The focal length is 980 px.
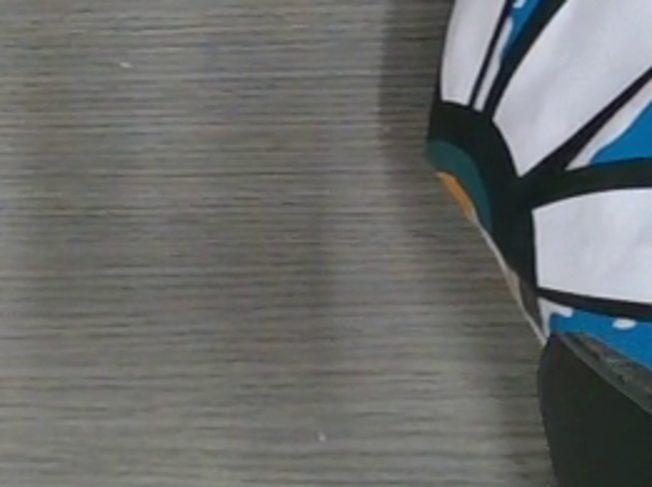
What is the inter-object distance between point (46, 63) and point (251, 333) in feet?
0.291

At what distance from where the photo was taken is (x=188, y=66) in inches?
9.95

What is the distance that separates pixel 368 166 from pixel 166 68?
0.059 m

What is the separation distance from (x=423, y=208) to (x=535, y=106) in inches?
2.51

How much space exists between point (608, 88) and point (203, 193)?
0.110 m

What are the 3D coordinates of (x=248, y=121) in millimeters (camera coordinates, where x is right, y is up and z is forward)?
(-20, 32, 255)

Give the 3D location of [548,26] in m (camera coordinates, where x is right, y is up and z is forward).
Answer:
(0.044, 0.044, 0.199)

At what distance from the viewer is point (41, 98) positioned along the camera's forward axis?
251 millimetres

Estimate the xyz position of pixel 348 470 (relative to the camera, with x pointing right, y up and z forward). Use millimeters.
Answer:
(6, -61, 265)

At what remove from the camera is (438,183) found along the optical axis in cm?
25.9

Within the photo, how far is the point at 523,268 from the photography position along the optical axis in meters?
0.203

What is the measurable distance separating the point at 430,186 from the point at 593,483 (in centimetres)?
13.9

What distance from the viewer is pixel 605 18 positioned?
188 millimetres

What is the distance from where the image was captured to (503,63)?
208mm

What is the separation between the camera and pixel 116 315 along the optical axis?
0.258 meters

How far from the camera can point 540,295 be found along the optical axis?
19.9cm

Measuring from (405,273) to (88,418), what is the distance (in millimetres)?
93

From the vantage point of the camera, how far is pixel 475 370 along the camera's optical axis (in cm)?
26.5
